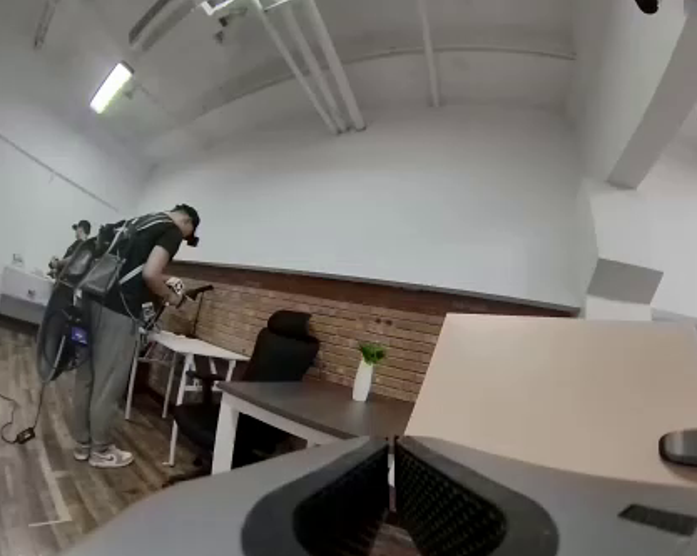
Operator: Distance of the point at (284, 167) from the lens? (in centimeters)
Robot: Around 236 cm.
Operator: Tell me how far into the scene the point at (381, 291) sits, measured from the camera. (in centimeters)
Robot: Around 167 cm.
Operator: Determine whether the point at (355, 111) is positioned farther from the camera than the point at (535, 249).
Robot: Yes.
